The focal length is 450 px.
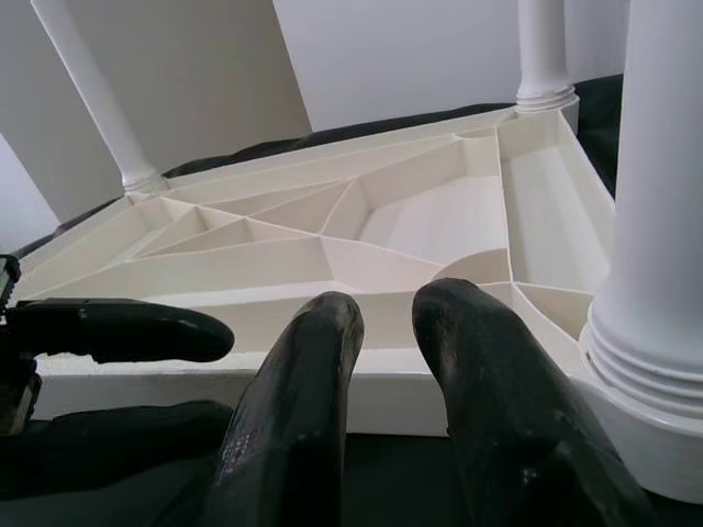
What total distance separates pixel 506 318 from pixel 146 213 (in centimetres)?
53.0

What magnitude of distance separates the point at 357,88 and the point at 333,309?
0.632m

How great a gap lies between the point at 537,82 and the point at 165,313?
15.90 inches

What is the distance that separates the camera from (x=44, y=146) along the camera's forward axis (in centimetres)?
83.9

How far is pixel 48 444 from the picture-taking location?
0.147m

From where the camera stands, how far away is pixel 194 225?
1.420 ft

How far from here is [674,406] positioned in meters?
0.115

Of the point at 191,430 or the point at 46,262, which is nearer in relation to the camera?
the point at 191,430

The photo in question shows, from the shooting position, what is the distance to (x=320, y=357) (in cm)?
6.9

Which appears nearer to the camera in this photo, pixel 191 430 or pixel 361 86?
pixel 191 430

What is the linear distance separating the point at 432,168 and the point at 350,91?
349 mm

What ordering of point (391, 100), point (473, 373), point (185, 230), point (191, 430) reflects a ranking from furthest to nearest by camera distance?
1. point (391, 100)
2. point (185, 230)
3. point (191, 430)
4. point (473, 373)

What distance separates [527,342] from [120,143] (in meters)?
0.603

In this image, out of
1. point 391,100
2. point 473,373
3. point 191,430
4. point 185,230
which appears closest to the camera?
point 473,373

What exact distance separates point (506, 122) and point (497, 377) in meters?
0.377

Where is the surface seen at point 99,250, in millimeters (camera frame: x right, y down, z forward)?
(-272, -6, 476)

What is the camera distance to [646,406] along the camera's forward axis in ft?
0.392

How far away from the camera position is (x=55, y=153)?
849mm

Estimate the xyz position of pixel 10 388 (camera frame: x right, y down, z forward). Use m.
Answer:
(-0.125, 0.048, 0.162)

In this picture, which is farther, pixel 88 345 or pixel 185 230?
pixel 185 230

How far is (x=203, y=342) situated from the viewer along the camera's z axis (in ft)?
0.566

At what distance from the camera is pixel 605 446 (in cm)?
6.0

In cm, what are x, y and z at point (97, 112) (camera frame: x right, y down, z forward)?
(-31.3, -17.7, 54.3)
